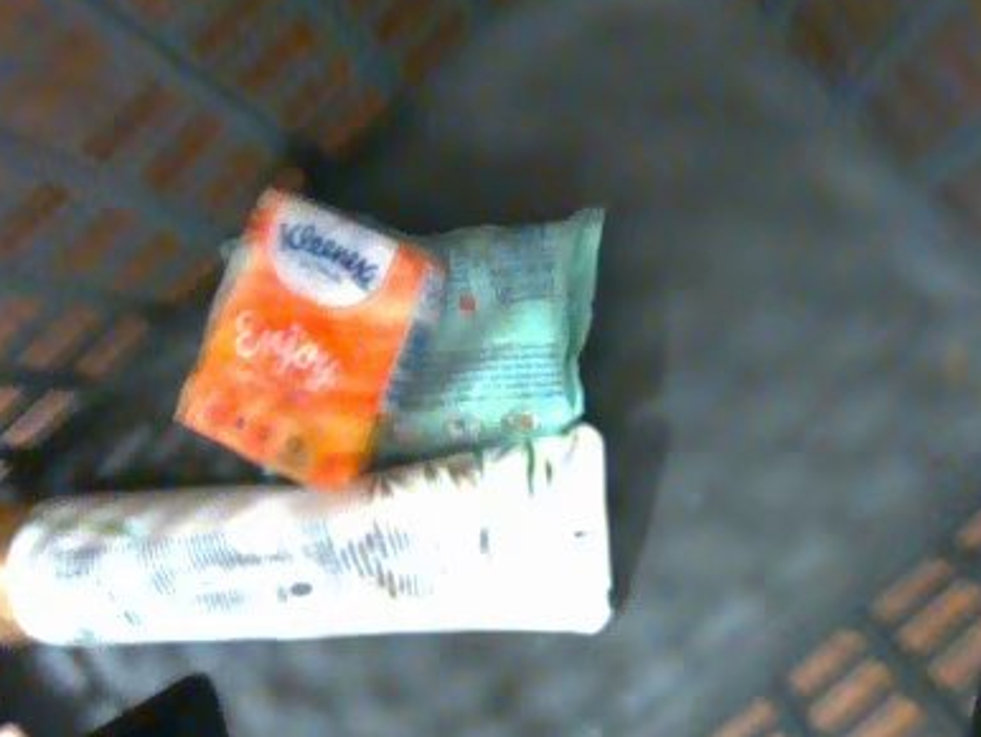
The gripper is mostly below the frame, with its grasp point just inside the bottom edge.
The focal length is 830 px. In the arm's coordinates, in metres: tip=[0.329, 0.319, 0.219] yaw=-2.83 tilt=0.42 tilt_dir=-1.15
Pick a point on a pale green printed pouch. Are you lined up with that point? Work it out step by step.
Pale green printed pouch: at (491, 392)
Spot straight below the gripper: (630, 500)
Offset right in the image ≈ -0.044 m
Offset up in the image ≈ 0.037 m
Image right, in the arm's axes = (cos(yaw), sin(yaw)) = (cos(-2.83), sin(-2.83)) = (-0.952, -0.307)
Image up, in the arm's axes = (-sin(yaw), cos(yaw)) = (0.307, -0.952)
Move = offset right × image right + offset up × image up = -0.044 × (-0.952, -0.307) + 0.037 × (0.307, -0.952) = (0.053, -0.022) m
Goal = tip + move = (0.329, 0.319) + (0.053, -0.022) = (0.382, 0.297) m
Length of the move = √(0.053² + (-0.022)²) = 0.057 m
Lined up (within 0.02 m)? 0.057 ≥ 0.02, so no
